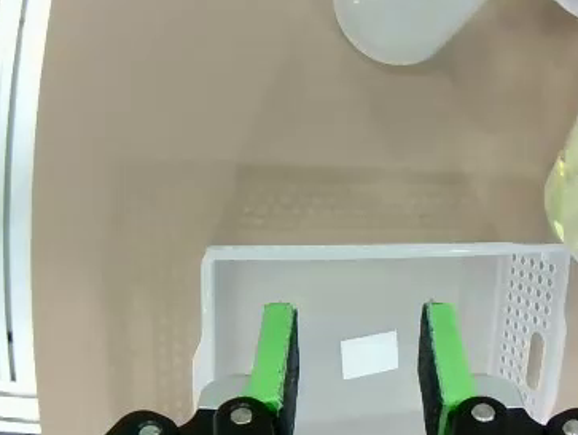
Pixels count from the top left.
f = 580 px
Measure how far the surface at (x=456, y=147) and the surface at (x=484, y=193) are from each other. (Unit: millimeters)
The surface at (x=456, y=147) and the surface at (x=484, y=193) are 50 millimeters apart.

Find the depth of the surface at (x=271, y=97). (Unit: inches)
The surface at (x=271, y=97) lies at roughly 16.8 inches from the camera.

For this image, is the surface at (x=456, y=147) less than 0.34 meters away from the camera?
no

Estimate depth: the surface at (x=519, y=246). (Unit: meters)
The camera is separated from the surface at (x=519, y=246) by 0.412 meters.

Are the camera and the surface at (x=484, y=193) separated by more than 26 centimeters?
yes

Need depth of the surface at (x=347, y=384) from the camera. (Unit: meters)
The distance between the lens and the surface at (x=347, y=384) is 0.471 meters.

